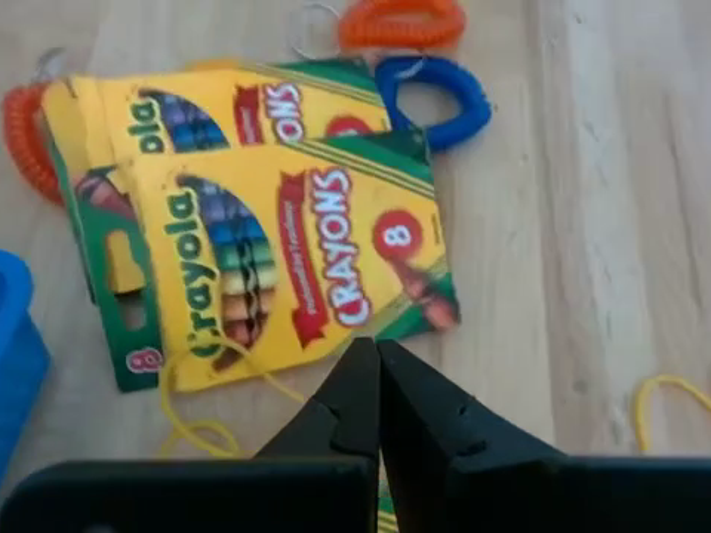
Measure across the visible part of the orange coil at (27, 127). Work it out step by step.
Actual span ~ 3.7 cm
Edges: (21, 86), (37, 192)
Apparent span = sqrt((37 - 21)**2 + (192 - 86)**2) = 107 px
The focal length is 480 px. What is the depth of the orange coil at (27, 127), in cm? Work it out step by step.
Distance from the camera = focal length * actual span / apparent span = 480 * 3.7 / 107 = 16.6 cm
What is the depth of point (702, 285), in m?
0.201
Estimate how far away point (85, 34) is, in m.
0.189
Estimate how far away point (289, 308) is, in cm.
15.0
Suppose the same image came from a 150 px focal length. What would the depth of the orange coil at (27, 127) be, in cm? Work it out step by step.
Distance from the camera = focal length * actual span / apparent span = 150 * 3.7 / 107 = 5.2 cm
